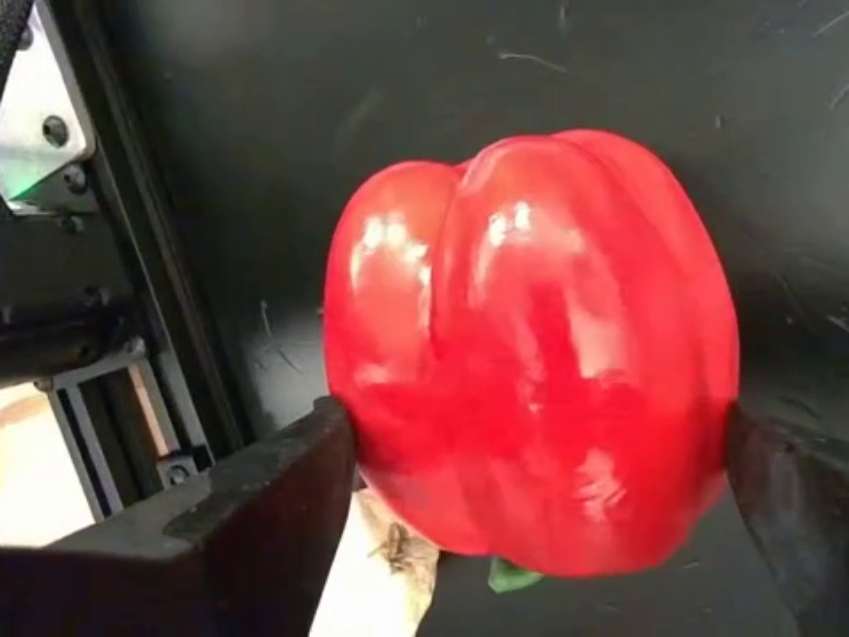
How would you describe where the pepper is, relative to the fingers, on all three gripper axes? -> 4 mm to the left, 20 mm up and 13 mm back from the fingertips.
